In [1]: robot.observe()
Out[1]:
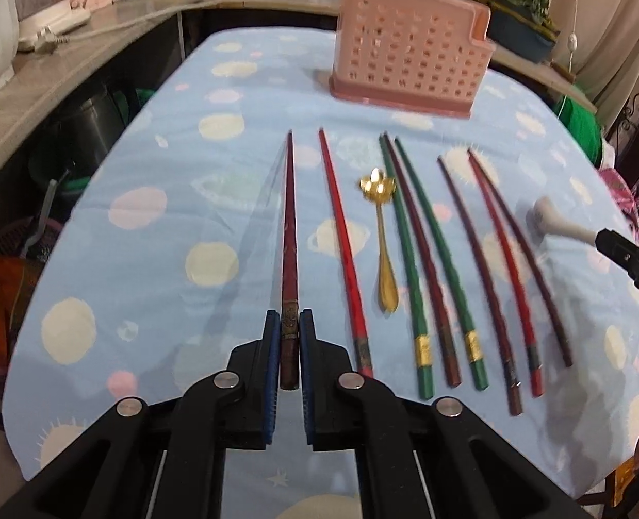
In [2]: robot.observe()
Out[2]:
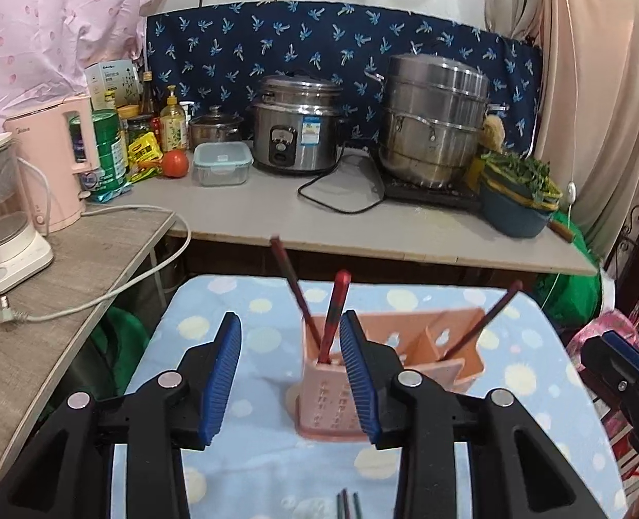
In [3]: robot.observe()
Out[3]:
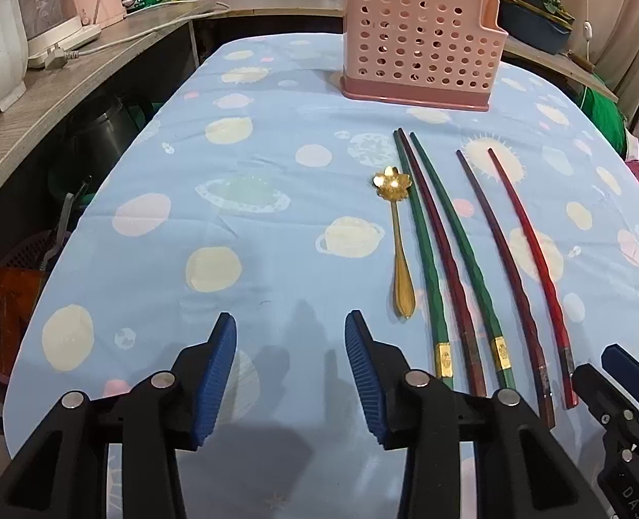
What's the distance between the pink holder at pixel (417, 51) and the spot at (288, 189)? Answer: Roughly 21.3cm
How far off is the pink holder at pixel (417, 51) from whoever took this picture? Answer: Roughly 26.8cm
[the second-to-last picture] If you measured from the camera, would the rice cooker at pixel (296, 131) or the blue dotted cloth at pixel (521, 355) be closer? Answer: The blue dotted cloth
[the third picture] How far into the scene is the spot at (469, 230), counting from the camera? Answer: Roughly 21.2cm
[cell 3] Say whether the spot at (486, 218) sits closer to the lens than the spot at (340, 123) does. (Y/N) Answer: Y
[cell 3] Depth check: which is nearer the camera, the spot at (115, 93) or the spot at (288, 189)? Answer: The spot at (288, 189)
